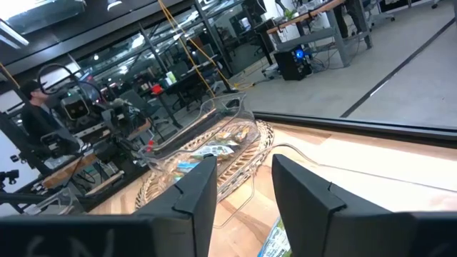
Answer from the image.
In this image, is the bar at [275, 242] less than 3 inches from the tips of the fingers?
No
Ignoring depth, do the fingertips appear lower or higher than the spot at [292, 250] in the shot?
Higher
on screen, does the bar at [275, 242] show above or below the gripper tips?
Below
